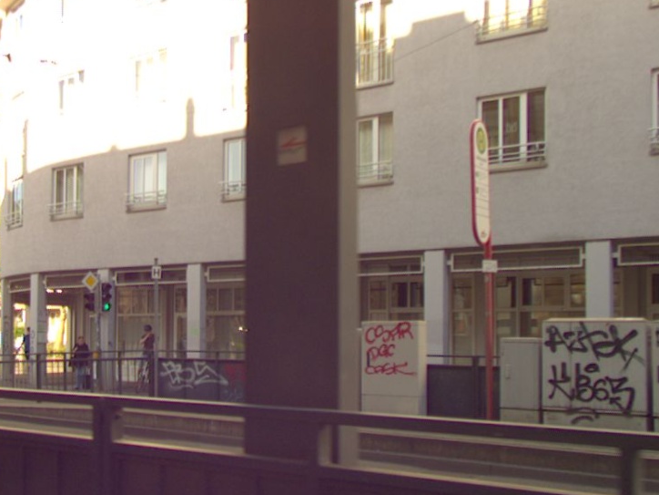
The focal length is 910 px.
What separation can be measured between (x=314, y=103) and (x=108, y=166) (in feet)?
79.5

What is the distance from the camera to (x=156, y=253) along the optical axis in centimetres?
2465

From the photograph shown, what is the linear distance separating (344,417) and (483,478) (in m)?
3.17

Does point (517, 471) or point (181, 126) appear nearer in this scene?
point (517, 471)

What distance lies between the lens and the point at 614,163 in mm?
19363

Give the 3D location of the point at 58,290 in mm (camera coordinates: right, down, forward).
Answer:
(-10015, 1489, 32670)

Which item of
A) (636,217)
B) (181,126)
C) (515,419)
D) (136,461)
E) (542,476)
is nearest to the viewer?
(542,476)

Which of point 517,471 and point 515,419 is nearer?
point 517,471

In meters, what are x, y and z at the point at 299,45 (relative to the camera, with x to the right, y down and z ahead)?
(-0.09, -0.52, 2.48)

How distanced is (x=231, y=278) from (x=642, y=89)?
40.0 ft

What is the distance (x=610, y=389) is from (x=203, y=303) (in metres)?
14.0

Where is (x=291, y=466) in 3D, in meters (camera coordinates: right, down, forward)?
(-0.46, 2.55, 10.96)

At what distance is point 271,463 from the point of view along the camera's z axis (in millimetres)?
11209

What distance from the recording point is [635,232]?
19068 mm

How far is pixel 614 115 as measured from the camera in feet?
63.8

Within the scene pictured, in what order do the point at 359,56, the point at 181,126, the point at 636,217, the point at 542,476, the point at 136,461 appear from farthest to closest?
the point at 181,126 > the point at 636,217 > the point at 136,461 > the point at 542,476 > the point at 359,56

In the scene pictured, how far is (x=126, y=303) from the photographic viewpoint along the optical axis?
29535mm

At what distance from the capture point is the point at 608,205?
19.4m

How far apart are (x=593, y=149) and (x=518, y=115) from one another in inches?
65.3

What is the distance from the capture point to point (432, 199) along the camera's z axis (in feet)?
69.1

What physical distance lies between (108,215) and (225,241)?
4.23 meters

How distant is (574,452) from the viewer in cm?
1051
